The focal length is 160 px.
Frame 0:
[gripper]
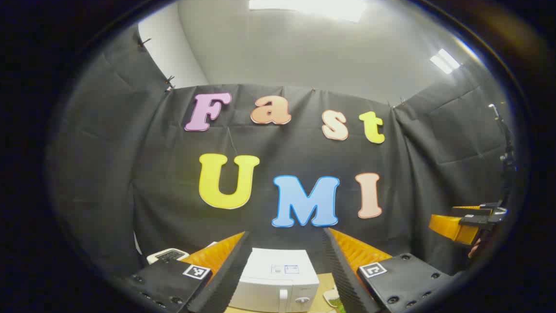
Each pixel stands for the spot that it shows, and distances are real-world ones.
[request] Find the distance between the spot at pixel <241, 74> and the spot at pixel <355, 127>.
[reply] Approx. 216.0cm
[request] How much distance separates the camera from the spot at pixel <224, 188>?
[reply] Approx. 77.4cm
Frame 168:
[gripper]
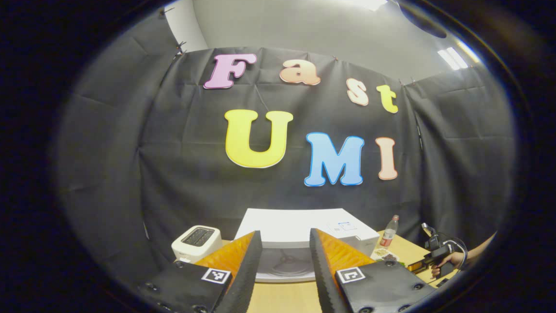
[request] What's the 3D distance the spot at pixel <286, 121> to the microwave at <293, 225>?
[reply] Approx. 58.0cm
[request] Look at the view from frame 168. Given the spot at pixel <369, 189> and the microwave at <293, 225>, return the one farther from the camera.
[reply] The spot at pixel <369, 189>
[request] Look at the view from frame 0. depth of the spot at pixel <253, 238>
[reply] Approx. 69.4cm
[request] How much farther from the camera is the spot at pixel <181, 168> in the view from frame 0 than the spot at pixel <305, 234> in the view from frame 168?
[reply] 38.9cm
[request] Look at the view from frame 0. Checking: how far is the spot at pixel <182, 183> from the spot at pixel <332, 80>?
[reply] Approx. 247.7cm
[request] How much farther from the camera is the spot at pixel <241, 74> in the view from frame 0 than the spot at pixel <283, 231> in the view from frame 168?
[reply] 181.7cm
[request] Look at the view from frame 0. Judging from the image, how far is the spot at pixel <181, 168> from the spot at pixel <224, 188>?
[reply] Approx. 30.0cm
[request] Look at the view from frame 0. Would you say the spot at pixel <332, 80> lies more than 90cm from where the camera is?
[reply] Yes
